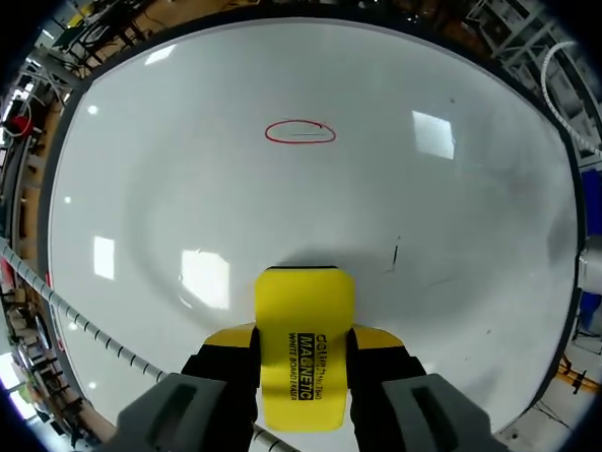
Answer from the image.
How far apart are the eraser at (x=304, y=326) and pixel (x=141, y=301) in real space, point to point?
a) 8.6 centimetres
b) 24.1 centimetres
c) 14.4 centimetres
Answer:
c
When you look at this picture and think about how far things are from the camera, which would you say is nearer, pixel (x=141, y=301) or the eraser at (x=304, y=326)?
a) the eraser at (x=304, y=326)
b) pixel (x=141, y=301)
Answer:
a
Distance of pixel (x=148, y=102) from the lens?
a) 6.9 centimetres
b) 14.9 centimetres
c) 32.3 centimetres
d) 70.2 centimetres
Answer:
b
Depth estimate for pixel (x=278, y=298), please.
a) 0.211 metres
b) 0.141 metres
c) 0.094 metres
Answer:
c
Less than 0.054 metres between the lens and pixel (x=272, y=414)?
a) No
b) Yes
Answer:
a
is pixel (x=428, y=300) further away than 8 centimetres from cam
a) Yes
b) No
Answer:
a
